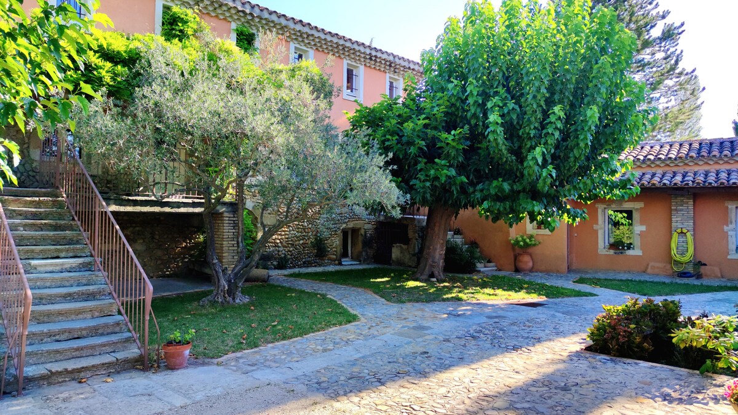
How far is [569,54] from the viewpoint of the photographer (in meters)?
9.78

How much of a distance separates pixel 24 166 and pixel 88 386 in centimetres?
632

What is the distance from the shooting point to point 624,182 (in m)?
11.2

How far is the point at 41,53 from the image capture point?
3.97 m

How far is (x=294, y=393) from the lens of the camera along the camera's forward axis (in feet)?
15.4

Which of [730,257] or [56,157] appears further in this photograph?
[730,257]

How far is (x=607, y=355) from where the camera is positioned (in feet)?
19.6

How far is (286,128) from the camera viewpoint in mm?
7680

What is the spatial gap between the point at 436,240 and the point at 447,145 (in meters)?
3.24

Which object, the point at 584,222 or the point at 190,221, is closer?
the point at 190,221

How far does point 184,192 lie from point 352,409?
783 centimetres

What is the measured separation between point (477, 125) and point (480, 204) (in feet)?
5.94

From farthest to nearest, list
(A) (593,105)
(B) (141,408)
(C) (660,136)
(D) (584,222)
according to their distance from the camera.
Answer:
(C) (660,136) → (D) (584,222) → (A) (593,105) → (B) (141,408)

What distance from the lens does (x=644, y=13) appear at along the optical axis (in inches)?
907

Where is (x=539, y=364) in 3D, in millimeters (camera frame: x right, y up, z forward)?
(2075, -1914, 5668)

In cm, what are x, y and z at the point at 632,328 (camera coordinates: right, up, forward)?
(335, -154, 590)

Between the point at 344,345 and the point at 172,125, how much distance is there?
4461 mm

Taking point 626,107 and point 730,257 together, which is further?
point 730,257

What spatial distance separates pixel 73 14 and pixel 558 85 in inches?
340

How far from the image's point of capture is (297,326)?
7461mm

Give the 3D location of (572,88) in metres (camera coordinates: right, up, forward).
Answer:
(4.20, 2.46, 9.59)

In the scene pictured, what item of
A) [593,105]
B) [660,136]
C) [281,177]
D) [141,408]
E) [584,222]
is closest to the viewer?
[141,408]

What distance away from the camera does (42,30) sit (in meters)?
4.01
